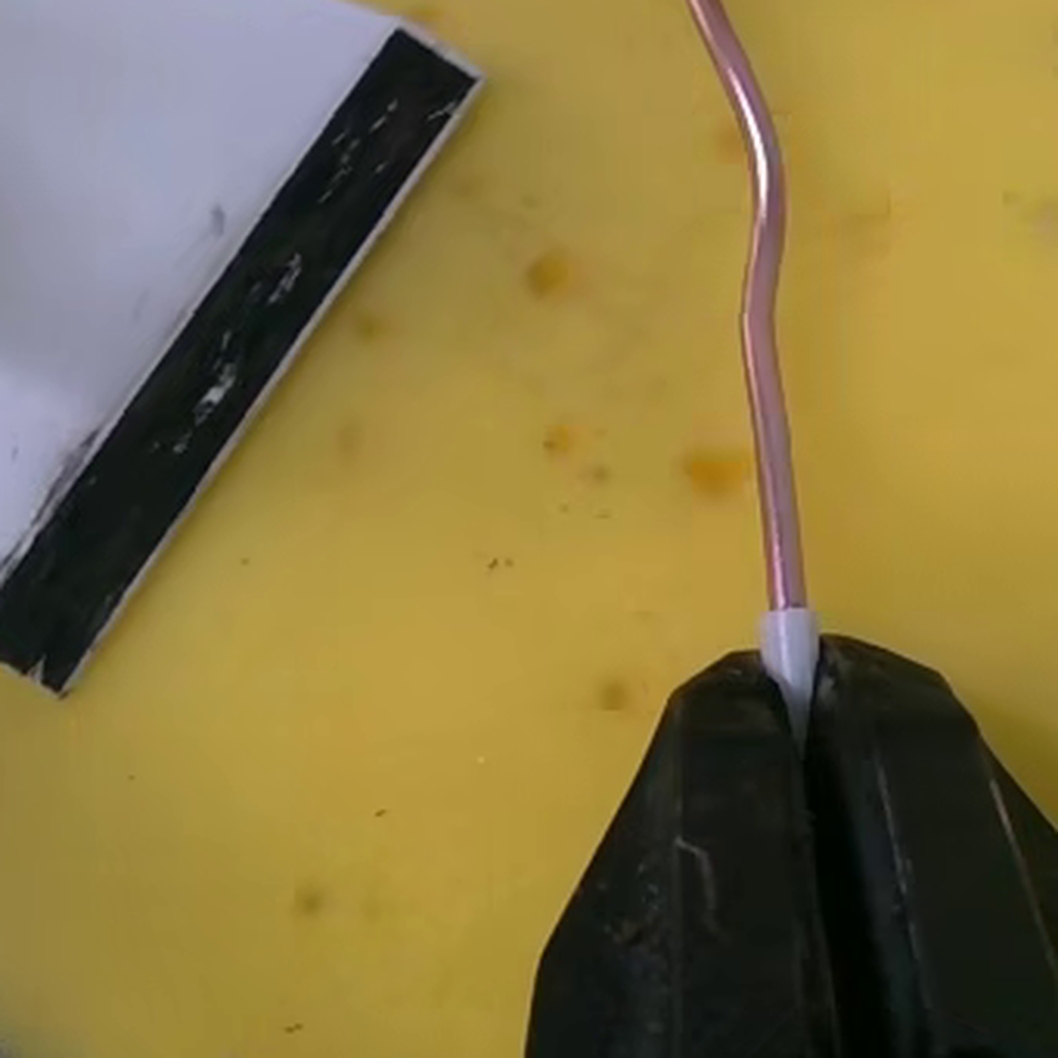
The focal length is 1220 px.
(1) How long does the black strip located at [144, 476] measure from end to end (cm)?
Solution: Roughly 8.2 centimetres
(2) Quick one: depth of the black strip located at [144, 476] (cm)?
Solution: Roughly 13.1 centimetres
